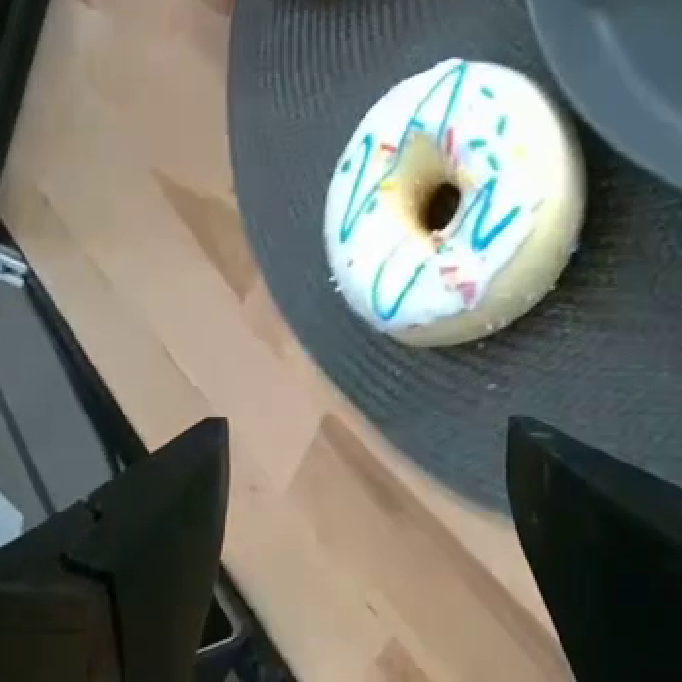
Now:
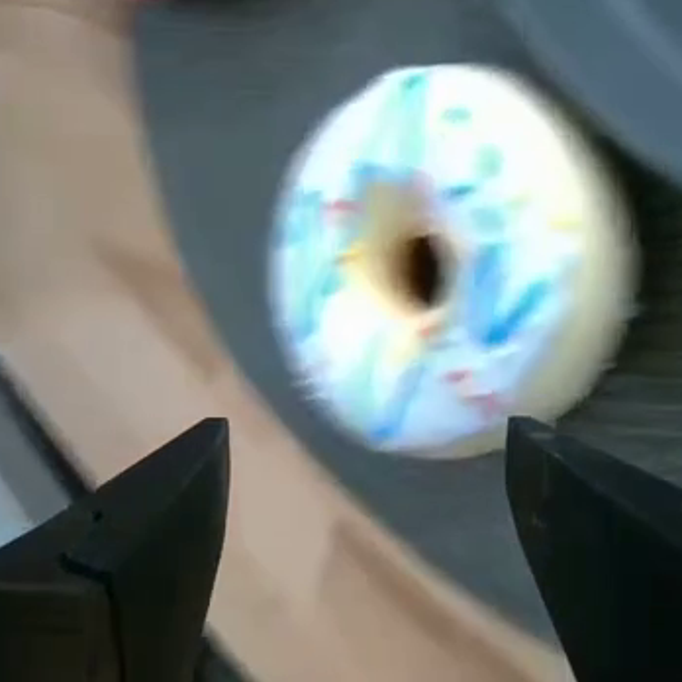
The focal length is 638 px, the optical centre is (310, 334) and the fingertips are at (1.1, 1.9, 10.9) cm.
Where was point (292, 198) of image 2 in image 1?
[352, 140]
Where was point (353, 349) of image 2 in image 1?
[376, 252]
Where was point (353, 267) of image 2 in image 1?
[389, 194]
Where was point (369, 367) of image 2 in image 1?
[385, 265]
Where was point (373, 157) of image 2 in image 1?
[417, 116]
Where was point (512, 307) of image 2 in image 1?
[495, 224]
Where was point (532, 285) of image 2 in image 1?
[512, 209]
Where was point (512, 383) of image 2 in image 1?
[487, 277]
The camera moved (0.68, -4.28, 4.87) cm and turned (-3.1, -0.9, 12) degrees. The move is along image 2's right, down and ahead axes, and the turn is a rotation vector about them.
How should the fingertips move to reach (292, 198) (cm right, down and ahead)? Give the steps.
Match in image 1: (352, 140)
Lens distortion: small
Corrected for the turn = (352, 140) rotated by (3.1, 0.9, -12) degrees = (317, 96)
Shift in y = 96 - 198 = -102 px
Pixels from centre = 96 - 334 = -238 px
Depth = (focal length × move down - pixels from centre × move ahead) / shift = (638 × (-4.28) - (-238) × 4.87) / (-102) = (-2730.64 - (-1159.06)) / (-102) = -1571.58 / (-102) = 15.4 cm
Right of the camera = (x - centre x) × depth / focal length = (292 - 310) × 15.4 / 638 = -0.4 cm
Down from the camera = (y - centre y) × depth / focal length = (198 - 334) × 15.4 / 638 = -3.3 cm
Offset = (right, down, depth) - fingertips = (-0.4, -3.3, 15.4) - (1.1, 1.9, 10.9) = (-1.5, -5.2, 4.5) cm
Would the fingertips close on that exact spot? no
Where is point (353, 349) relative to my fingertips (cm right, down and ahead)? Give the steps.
Match in image 1: (376, 252)
Lens distortion: small
Corrected for the turn = (376, 252) rotated by (3.1, 0.9, -12) degrees = (364, 204)
Shift in y = 204 - 349 = -145 px
Pixels from centre = 204 - 334 = -130 px
Depth = (focal length × move down - pixels from centre × move ahead) / shift = (638 × (-4.28) - (-130) × 4.87) / (-145) = (-2730.64 - (-633.1)) / (-145) = -2097.54 / (-145) = 14.5 cm
Right of the camera = (x - centre x) × depth / focal length = (353 - 310) × 14.5 / 638 = 1.0 cm
Down from the camera = (y - centre y) × depth / focal length = (349 - 334) × 14.5 / 638 = 0.3 cm
Offset = (right, down, depth) - fingertips = (1.0, 0.3, 14.5) - (1.1, 1.9, 10.9) = (-0.1, -1.6, 3.6) cm
Would the fingertips close on that exact spot? no
